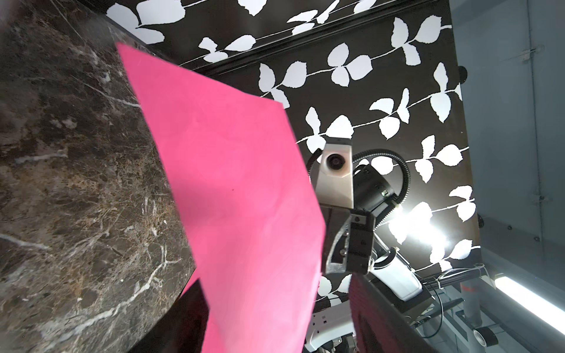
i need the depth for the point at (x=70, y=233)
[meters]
0.191
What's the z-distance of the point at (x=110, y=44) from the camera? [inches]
12.6
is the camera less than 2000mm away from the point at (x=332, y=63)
Yes
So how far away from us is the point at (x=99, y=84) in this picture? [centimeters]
27.6
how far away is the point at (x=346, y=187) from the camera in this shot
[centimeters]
22.6
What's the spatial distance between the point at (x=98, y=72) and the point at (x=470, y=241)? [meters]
1.282
